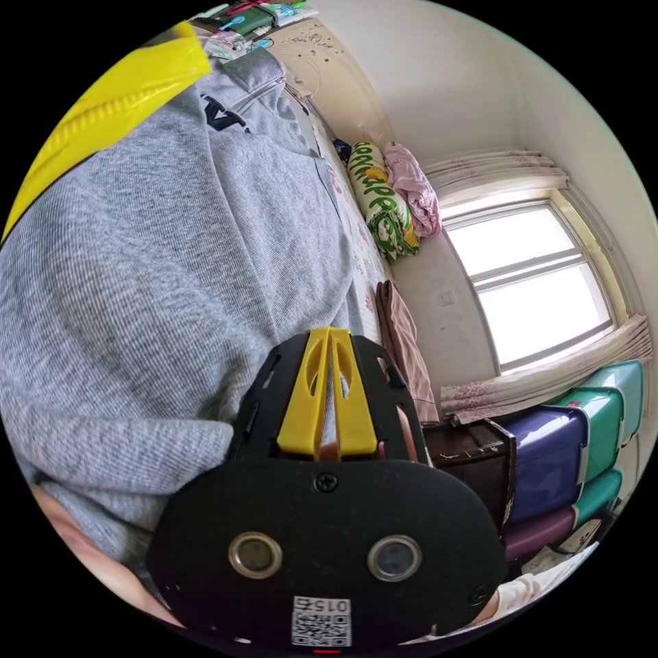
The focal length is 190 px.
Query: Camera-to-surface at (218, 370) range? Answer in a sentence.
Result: The camera's distance to the surface at (218, 370) comes out to 0.088 m.
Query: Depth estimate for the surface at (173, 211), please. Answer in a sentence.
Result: In this image, the depth of the surface at (173, 211) is roughly 0.074 m.
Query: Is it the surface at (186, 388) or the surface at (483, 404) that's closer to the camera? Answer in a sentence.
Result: Out of the surface at (186, 388) and the surface at (483, 404), closest to the camera is the surface at (186, 388).
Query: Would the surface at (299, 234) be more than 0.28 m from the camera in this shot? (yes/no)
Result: No
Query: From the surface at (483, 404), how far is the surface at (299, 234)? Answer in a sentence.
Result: The distance from the surface at (483, 404) to the surface at (299, 234) is 1.253 m.
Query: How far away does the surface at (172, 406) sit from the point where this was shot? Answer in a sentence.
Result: As far as I can tell, the surface at (172, 406) is 0.066 m from the camera.
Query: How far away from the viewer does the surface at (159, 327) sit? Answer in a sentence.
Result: The surface at (159, 327) has a depth from the camera of 0.061 m.
